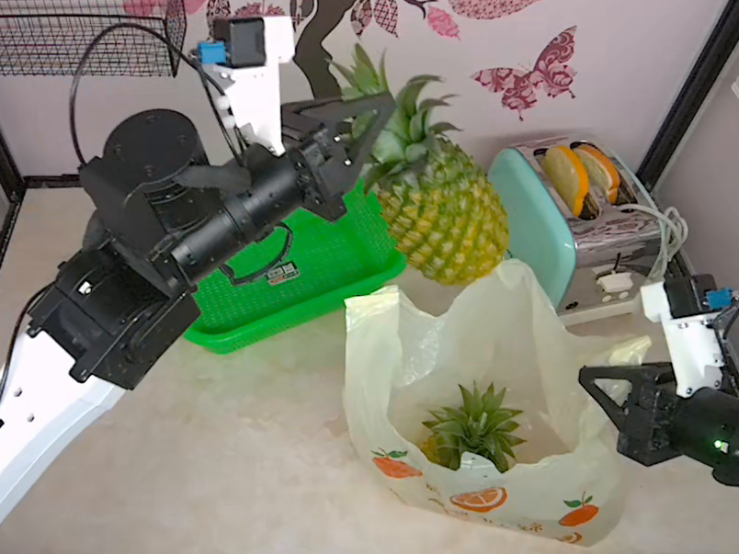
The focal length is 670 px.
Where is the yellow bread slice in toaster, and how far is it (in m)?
(565, 170), 0.965 m
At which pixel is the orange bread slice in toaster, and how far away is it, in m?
(604, 172), 0.966 m
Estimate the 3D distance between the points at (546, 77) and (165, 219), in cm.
91.5
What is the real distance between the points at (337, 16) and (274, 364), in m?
0.546
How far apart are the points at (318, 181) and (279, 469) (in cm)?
57.5
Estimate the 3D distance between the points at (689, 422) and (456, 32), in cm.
72.8
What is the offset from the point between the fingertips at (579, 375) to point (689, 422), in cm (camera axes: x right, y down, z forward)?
3.8, 1.4, -11.0
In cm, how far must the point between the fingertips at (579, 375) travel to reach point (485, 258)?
15.6
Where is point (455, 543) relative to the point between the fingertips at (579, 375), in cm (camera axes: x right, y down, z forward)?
-6.5, 25.2, 21.4
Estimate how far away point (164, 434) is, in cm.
93.9
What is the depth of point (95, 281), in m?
0.426
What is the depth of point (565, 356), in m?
0.996
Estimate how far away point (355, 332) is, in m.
0.638
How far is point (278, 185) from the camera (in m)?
0.462
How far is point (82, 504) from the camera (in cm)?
87.5
